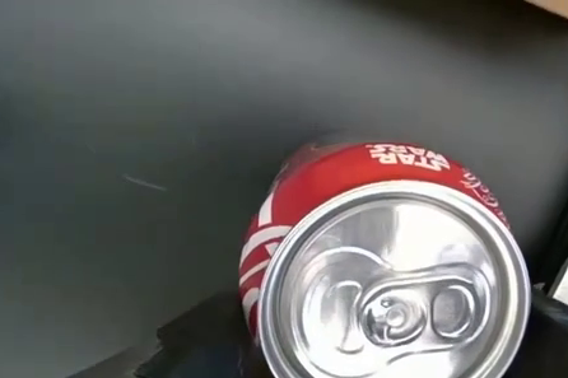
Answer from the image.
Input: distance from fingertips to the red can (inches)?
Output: 1.2 in
